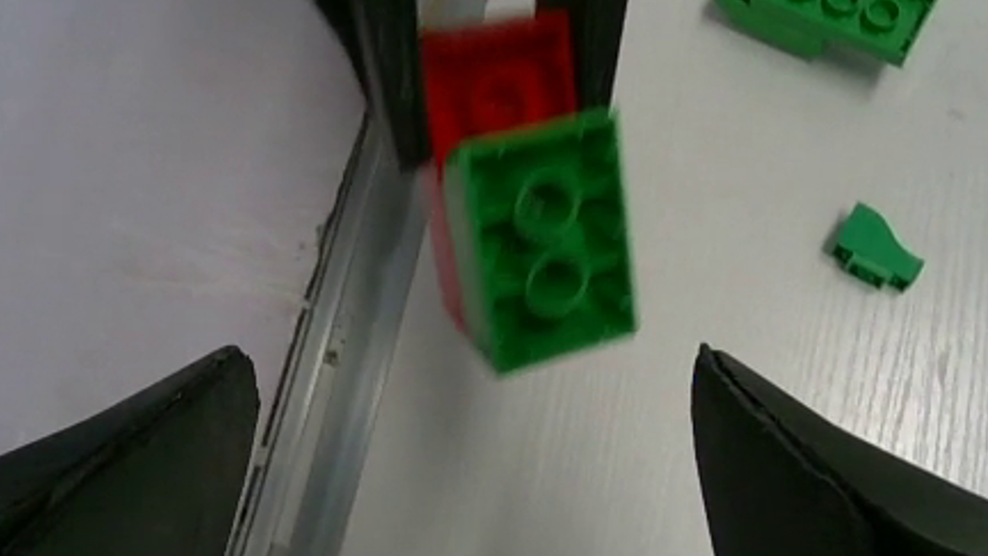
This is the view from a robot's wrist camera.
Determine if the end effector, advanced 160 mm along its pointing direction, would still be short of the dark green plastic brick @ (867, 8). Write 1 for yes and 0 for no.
1
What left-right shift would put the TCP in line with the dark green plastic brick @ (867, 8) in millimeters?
right: 142 mm
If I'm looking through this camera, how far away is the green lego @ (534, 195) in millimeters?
roughly 169 mm
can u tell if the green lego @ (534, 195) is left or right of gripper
right
